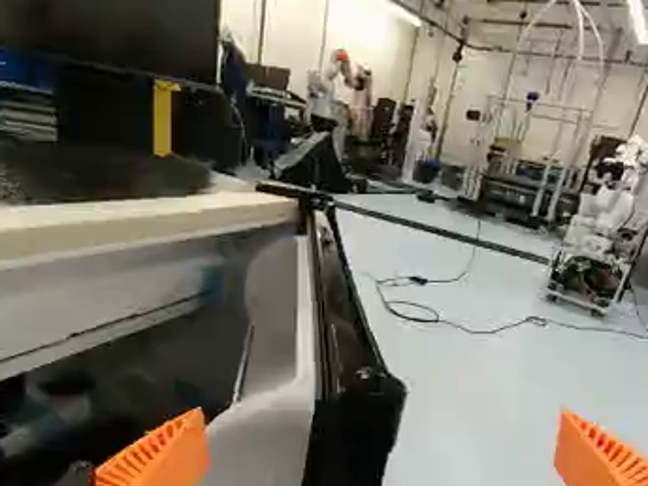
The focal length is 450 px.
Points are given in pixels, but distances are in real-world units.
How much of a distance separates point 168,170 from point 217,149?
4264 millimetres

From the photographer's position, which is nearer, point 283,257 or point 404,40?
point 283,257

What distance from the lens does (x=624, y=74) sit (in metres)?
7.037

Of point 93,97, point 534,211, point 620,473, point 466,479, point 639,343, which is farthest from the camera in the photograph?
point 534,211

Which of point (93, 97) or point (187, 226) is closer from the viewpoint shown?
point (187, 226)

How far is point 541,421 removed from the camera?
61.17 inches

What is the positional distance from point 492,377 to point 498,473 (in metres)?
0.654

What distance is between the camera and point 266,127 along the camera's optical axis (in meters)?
6.818

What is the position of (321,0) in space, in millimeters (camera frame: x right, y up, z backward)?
(15, 3693, -7781)

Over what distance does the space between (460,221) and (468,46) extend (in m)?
4.421

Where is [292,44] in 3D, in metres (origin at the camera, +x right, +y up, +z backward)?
(-0.419, 2.966, -7.601)

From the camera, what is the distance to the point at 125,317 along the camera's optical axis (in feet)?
1.734

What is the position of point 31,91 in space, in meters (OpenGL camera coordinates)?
(-2.514, 1.269, -4.539)

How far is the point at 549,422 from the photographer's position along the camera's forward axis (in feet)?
5.075

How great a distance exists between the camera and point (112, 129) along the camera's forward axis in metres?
4.069

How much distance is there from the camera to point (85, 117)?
158.51 inches

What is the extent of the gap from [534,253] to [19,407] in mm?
4608

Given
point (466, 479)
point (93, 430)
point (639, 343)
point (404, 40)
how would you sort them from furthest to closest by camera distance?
1. point (404, 40)
2. point (639, 343)
3. point (466, 479)
4. point (93, 430)

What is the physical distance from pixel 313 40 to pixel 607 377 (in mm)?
7154

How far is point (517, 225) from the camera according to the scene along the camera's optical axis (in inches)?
233.84

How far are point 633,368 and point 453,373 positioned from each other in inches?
45.55

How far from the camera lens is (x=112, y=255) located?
1.564 ft

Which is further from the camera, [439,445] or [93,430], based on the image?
[439,445]
